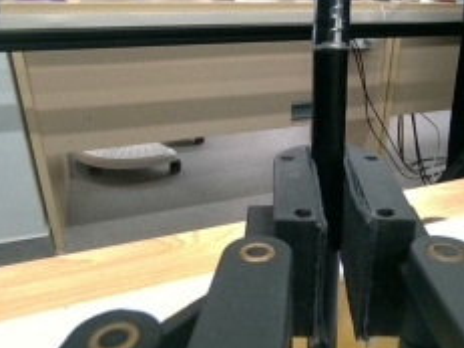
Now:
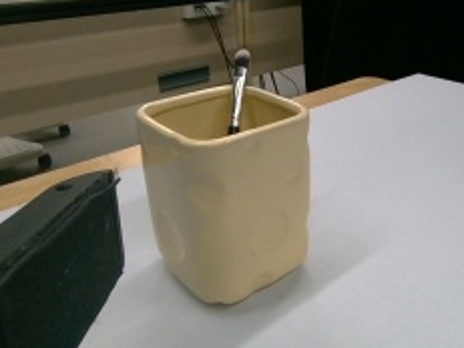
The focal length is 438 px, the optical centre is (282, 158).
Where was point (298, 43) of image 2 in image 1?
[449, 86]
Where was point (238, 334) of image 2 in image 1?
out of view
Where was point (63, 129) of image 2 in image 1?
[198, 140]
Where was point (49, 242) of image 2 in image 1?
on the gripper
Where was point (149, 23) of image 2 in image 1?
[293, 50]
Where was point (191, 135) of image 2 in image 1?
hidden
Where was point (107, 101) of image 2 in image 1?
[239, 123]
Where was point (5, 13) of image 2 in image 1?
[155, 34]
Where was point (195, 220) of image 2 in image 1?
out of view
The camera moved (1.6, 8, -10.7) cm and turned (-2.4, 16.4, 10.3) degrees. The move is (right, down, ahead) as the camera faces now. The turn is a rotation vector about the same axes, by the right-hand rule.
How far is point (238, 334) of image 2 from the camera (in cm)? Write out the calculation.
In image 1: out of view, so can't triangulate
Estimated depth ≈ 24.1 cm
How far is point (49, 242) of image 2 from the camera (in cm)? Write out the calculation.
In image 1: it moves with the camera, so can't triangulate
Estimated depth ≈ 6.7 cm
